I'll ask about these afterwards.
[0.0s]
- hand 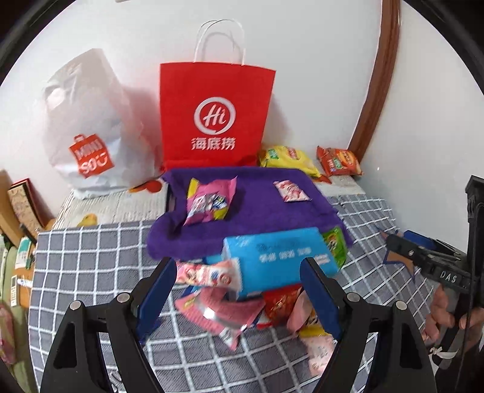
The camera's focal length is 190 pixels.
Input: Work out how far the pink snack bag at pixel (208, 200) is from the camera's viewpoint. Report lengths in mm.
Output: Roughly 307 mm.
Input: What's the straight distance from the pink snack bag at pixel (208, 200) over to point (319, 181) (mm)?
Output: Roughly 366 mm.
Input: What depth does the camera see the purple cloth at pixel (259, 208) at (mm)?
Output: Roughly 383 mm.
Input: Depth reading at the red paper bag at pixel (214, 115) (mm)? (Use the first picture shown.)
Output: Roughly 344 mm.
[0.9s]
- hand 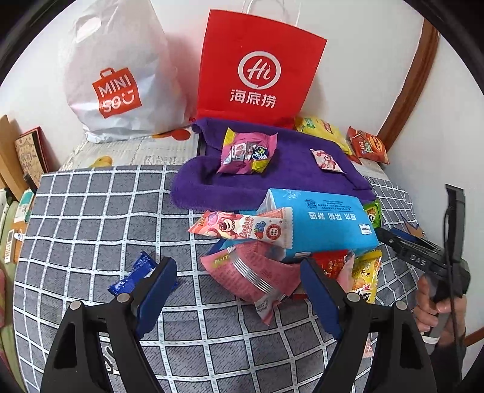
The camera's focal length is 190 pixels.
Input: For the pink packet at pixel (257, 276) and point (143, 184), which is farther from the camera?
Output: Point (143, 184).
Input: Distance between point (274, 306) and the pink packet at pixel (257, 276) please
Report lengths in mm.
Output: Roughly 47 mm.
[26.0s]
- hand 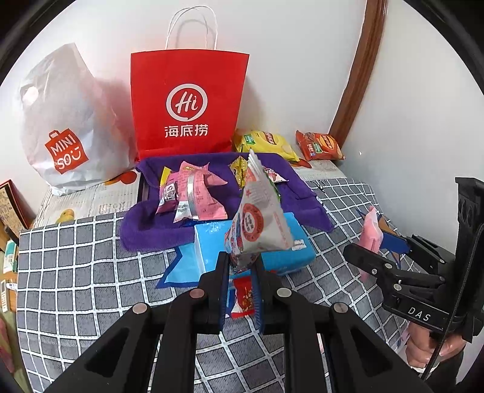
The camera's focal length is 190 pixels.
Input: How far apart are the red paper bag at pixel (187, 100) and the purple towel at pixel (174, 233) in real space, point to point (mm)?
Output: Roughly 260 mm.
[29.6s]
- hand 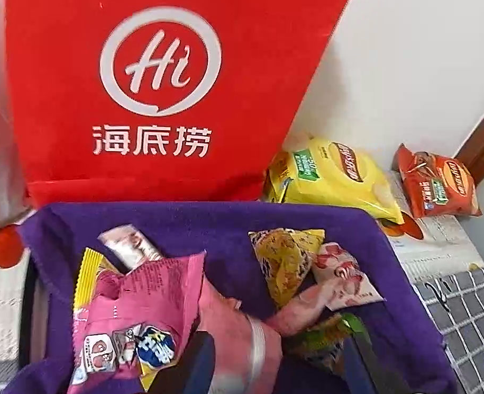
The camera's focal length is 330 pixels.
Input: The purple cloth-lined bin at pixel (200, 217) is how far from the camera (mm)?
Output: Roughly 287 mm.
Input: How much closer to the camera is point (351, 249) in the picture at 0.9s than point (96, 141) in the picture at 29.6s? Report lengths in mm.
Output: 46 mm.
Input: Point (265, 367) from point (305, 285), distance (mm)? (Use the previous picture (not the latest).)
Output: Roughly 144 mm.
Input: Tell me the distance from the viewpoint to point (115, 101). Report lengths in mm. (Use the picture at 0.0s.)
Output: Roughly 237 mm.
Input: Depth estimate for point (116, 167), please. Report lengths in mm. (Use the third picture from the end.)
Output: Roughly 244 mm.
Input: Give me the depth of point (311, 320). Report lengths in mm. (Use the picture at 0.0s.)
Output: Roughly 204 mm.
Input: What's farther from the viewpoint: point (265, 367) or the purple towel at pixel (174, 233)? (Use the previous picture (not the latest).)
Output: The purple towel at pixel (174, 233).
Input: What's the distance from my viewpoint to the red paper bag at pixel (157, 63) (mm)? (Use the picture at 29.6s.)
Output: Roughly 207 mm.
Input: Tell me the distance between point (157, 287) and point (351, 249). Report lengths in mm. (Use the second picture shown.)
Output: Roughly 207 mm.
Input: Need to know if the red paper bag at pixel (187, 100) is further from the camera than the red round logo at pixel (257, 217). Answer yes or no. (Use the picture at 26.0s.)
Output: Yes.
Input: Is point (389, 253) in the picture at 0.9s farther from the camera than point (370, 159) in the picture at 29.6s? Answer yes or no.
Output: No.
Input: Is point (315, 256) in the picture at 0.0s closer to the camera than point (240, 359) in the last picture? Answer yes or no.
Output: No.
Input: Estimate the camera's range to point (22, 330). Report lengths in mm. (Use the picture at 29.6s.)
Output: Roughly 169 mm.
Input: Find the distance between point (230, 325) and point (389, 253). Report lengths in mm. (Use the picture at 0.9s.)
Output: Roughly 316 mm.
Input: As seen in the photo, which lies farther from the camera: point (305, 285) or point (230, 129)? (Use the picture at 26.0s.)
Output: Point (230, 129).
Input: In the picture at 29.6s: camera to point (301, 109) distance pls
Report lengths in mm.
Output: Roughly 398 mm.
